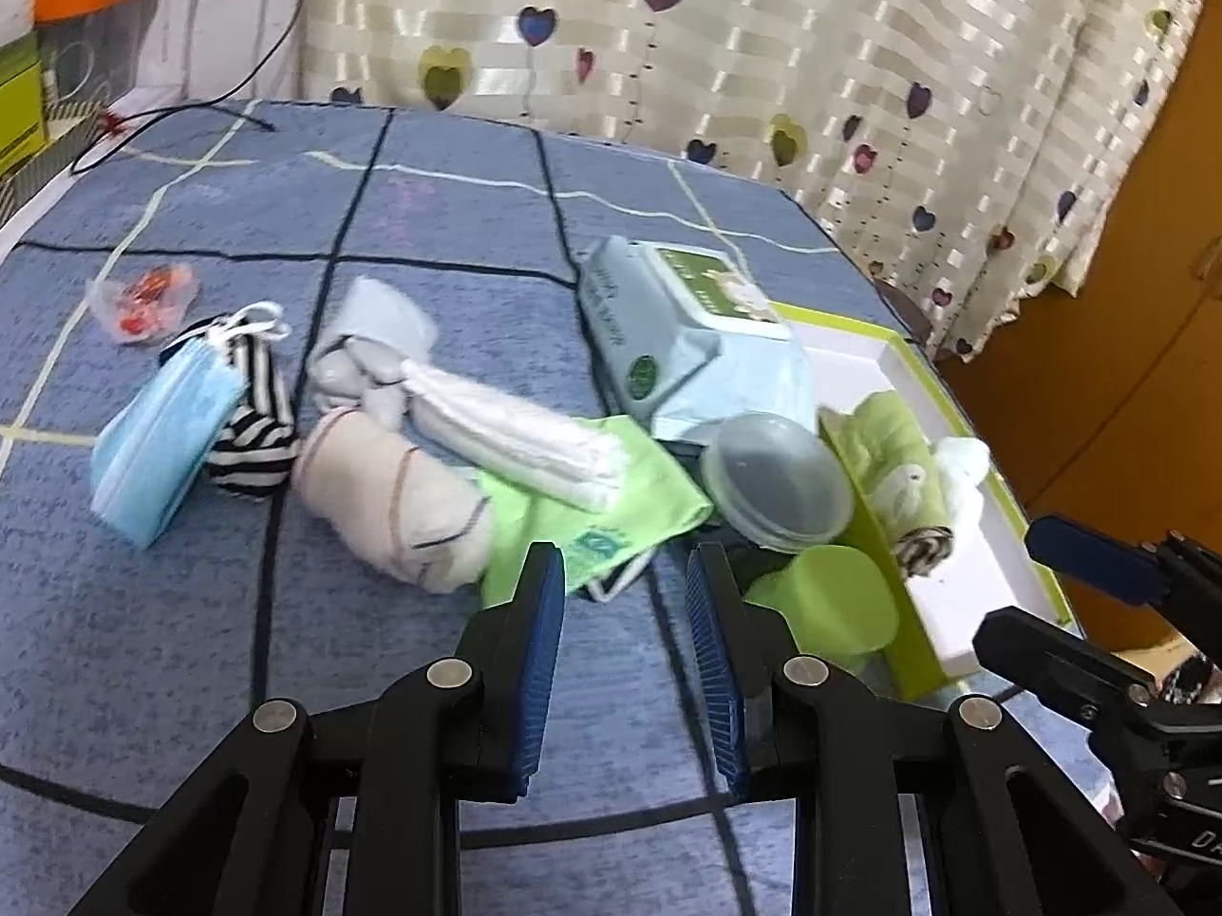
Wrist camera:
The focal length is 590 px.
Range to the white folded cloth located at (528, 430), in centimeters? 22 cm
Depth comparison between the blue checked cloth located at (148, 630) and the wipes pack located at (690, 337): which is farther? The wipes pack
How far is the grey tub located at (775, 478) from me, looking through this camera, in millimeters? 243 mm
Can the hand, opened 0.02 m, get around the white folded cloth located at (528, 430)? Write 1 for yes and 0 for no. 0
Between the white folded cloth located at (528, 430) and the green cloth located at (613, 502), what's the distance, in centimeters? 5 cm
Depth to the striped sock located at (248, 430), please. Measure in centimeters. 21 cm
